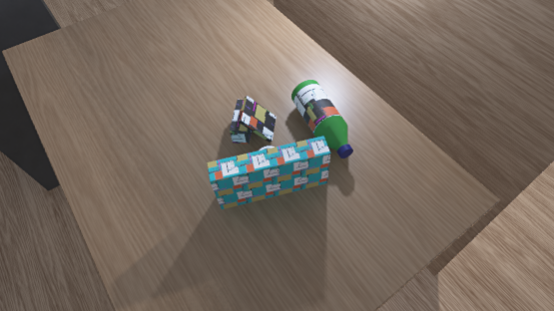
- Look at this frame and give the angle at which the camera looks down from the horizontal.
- 57°
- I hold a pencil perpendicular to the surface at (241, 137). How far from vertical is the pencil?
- 90°
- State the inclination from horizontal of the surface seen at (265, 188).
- 90°
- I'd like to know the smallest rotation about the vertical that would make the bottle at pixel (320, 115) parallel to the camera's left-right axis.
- 66°
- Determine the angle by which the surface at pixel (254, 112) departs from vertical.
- 43°
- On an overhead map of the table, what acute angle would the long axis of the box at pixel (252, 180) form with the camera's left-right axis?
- 13°
